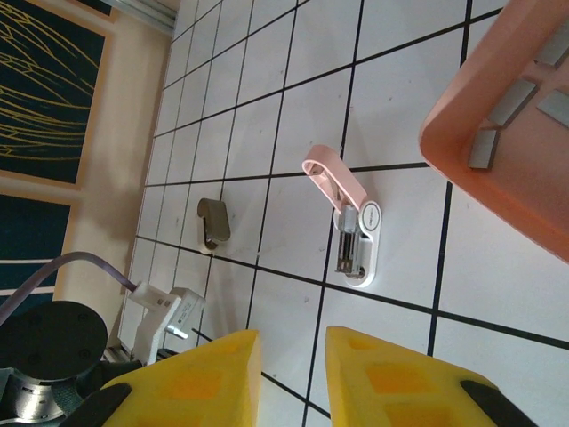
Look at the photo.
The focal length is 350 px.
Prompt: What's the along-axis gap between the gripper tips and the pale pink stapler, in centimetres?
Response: 16.8

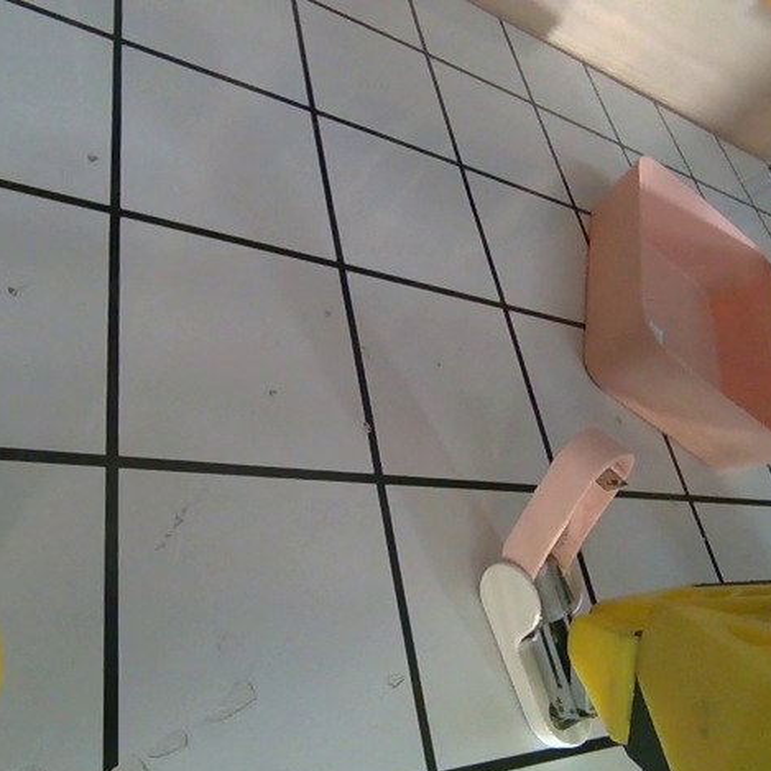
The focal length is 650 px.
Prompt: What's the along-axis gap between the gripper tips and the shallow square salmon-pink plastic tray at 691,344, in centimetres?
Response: 32.0

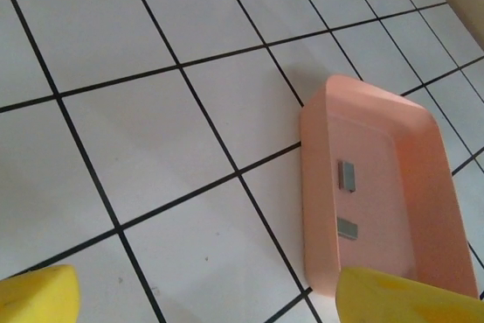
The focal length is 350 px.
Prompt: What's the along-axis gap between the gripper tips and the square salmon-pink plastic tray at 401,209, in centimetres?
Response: 19.3

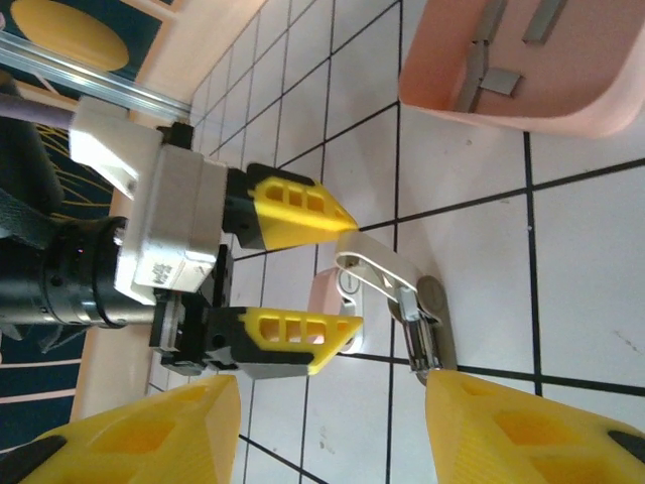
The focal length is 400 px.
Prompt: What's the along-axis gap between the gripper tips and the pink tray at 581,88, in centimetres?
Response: 15.1

